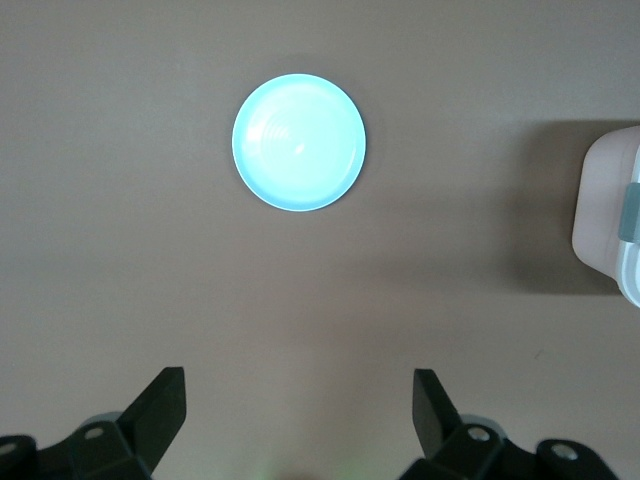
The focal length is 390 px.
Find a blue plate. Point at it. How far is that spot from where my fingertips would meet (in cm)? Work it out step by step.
Where the fingertips would meet: pixel (298, 390), depth ≈ 16.4 cm
Blue plate: pixel (298, 140), depth ≈ 54.8 cm
Ahead = object depth − fingertip depth = 54.8 − 16.4 = 38.4 cm
Right of the fingertips ≈ -2.5 cm
Down from the fingertips ≈ -20.9 cm
Distance = √(ahead² + right² + down²) = √(38.4² + (-2.5)² + (-20.9)²) = 43.8 cm
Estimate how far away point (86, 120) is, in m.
0.55
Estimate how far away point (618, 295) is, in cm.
59.3
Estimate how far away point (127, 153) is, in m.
0.56
